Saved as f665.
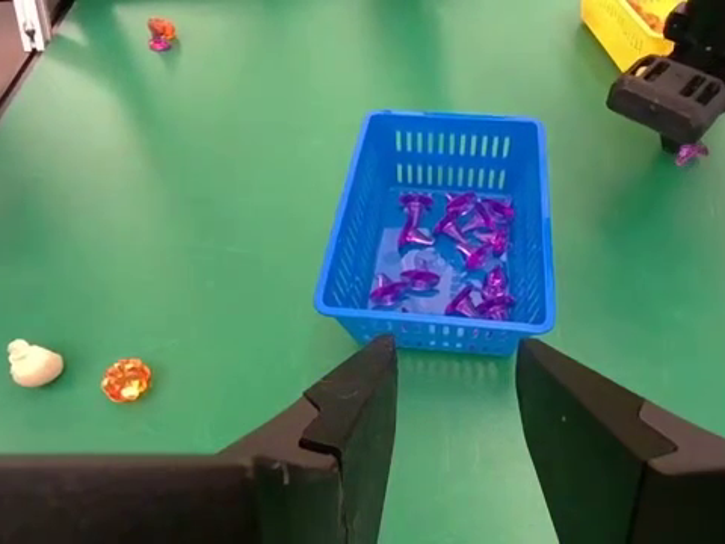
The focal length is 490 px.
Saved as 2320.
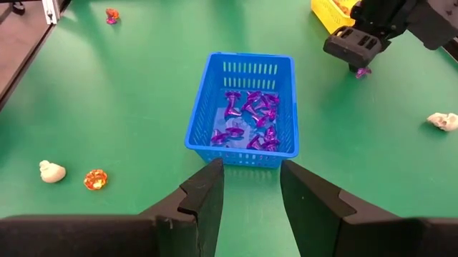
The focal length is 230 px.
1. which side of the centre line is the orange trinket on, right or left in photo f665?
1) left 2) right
1)
